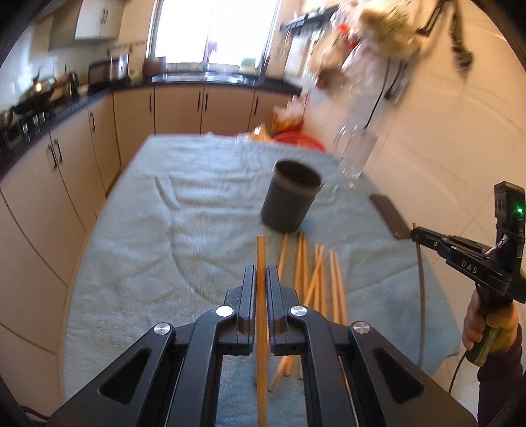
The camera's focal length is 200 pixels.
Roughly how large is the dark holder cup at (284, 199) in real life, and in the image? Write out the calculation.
True size ≈ 12.3 cm
Endpoints: (269, 227), (305, 163)
Apparent size = √((305 - 269)² + (227 - 163)²) = 73 px
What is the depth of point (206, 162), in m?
0.452
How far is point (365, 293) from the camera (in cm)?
28.1
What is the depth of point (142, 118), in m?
1.184
